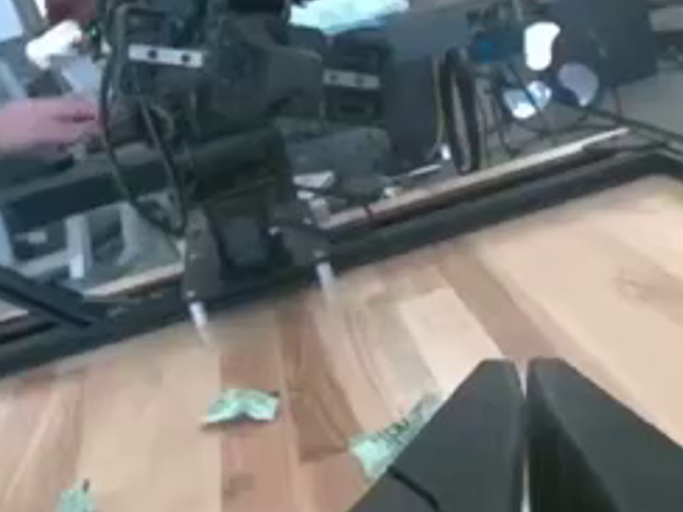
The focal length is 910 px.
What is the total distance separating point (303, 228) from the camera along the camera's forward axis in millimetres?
785

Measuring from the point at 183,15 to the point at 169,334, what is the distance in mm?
261

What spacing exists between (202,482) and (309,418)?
2.82 inches

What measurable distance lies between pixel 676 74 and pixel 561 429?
391.1cm

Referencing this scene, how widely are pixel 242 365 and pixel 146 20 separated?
238 millimetres

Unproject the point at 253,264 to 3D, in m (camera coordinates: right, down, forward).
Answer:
(-0.071, 0.007, 0.771)

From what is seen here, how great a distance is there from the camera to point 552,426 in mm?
86

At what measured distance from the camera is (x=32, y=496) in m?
0.550

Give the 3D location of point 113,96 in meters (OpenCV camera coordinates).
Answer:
(-0.136, -0.097, 0.563)

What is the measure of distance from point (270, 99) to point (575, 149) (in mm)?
371

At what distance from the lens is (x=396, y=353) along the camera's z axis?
0.590m

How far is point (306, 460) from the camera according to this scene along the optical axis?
49.8 centimetres

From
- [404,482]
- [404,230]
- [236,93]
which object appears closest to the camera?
[404,482]

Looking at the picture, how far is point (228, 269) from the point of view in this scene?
2.532 feet

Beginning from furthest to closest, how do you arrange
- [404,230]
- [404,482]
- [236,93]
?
1. [404,230]
2. [236,93]
3. [404,482]

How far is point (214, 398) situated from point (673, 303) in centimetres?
29.9

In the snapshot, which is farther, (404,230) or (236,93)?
(404,230)

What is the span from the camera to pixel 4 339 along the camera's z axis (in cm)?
81.6

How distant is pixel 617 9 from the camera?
11.146 ft

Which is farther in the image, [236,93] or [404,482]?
[236,93]

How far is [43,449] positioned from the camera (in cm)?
60.9

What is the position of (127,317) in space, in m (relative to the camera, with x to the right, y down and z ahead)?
(-0.175, 0.050, 0.774)
